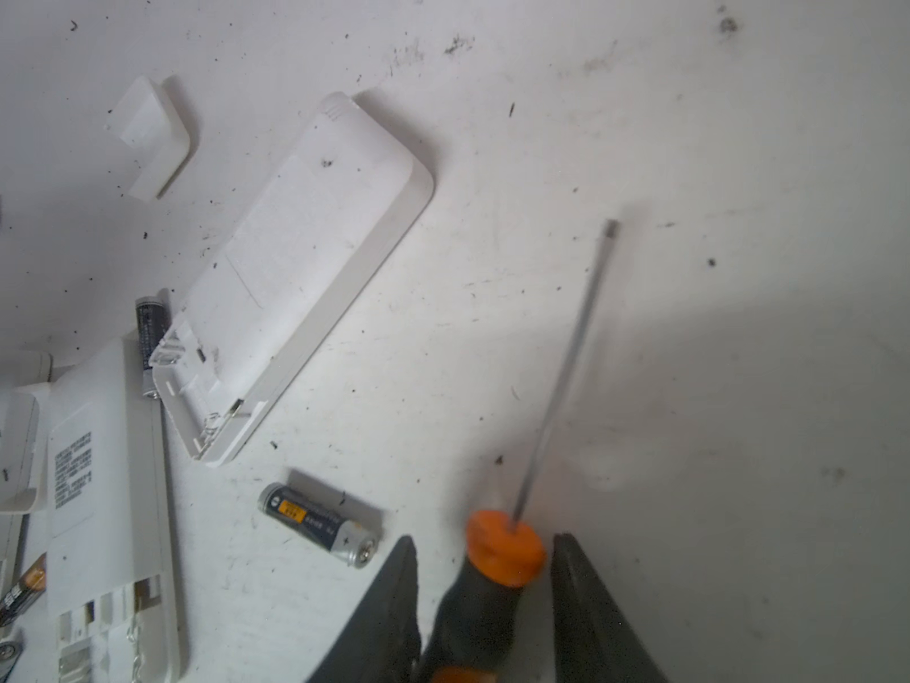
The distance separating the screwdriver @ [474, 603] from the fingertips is 1.1 cm.
